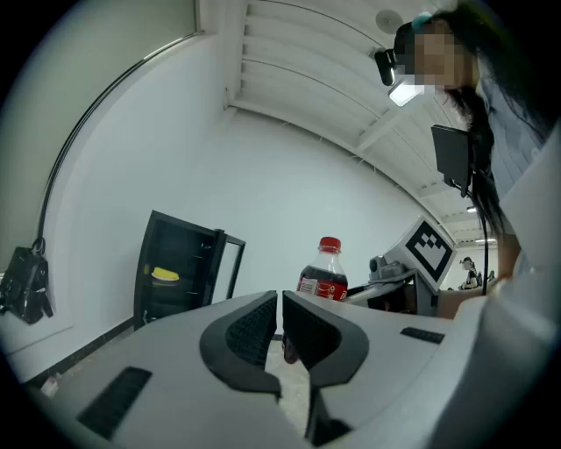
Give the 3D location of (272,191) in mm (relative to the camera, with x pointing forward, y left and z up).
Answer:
(1481, 100, 377)

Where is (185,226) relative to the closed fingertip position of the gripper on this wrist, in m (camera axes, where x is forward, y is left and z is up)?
(0.483, 0.497, 0.042)

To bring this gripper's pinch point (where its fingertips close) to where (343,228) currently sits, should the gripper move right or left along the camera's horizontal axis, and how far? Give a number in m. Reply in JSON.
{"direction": "right", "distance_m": 0.806}

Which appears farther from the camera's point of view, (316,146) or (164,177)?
(316,146)

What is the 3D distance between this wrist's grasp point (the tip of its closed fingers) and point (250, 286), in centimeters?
134.3

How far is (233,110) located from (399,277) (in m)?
2.329

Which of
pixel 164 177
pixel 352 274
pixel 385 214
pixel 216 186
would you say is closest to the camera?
pixel 164 177

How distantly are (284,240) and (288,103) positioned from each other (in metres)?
1.885

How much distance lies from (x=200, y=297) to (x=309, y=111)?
2386 millimetres

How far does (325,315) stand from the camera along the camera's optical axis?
0.213 feet

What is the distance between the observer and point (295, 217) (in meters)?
1.503

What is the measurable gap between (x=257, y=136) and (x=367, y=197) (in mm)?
1854

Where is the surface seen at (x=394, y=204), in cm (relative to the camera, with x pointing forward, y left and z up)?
(201.0, -212.3, 37.0)

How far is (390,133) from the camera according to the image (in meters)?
1.396

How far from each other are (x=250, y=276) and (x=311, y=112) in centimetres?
228.6

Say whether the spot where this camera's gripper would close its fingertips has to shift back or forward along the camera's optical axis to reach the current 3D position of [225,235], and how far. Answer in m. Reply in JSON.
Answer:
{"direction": "forward", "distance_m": 0.567}

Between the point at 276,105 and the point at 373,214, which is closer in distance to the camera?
the point at 276,105

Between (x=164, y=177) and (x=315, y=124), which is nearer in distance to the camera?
(x=164, y=177)

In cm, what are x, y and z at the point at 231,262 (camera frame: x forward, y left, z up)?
(95.4, 37.4, -29.1)

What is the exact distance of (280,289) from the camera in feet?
4.403

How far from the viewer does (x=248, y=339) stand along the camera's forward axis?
66 mm

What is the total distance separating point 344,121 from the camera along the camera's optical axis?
1521 mm

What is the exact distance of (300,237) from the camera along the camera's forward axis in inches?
58.31

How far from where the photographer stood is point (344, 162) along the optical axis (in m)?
1.828

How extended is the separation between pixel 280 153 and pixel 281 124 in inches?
21.47

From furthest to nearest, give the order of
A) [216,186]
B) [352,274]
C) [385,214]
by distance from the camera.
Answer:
[385,214] → [352,274] → [216,186]

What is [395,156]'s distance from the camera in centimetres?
170.8
